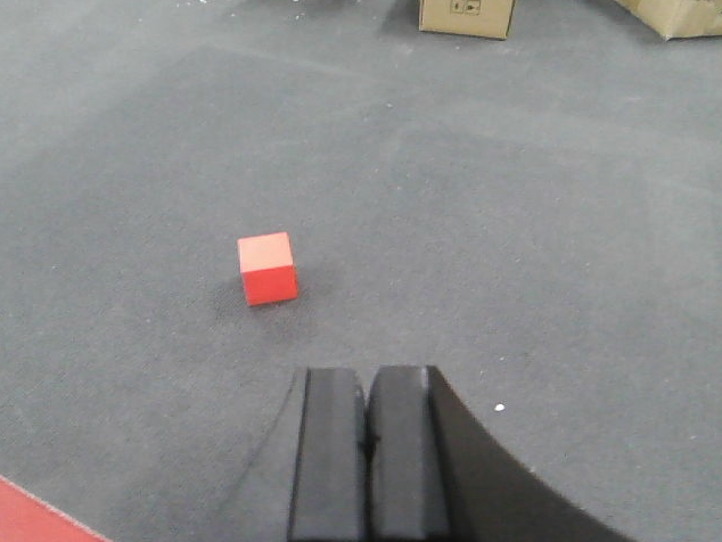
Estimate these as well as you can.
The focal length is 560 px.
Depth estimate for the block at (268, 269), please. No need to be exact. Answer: 15 inches.
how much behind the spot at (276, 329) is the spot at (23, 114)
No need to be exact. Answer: 8 inches.
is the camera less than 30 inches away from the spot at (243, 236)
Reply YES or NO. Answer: YES.
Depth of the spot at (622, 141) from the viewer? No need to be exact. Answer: 22 inches.
